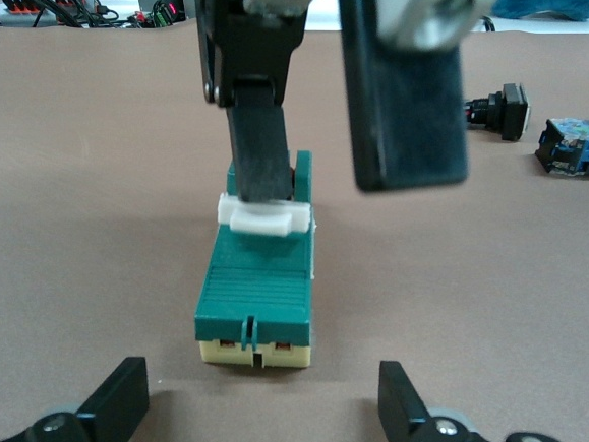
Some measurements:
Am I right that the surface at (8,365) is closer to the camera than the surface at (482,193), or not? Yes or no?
yes
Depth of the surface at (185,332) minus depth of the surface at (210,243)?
-1.9 in
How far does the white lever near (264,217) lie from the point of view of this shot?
6.3 in
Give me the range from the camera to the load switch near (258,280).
6.1 in
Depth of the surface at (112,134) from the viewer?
12.9 in
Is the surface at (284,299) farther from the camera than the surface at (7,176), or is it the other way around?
the surface at (7,176)
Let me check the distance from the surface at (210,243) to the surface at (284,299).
3.3 in
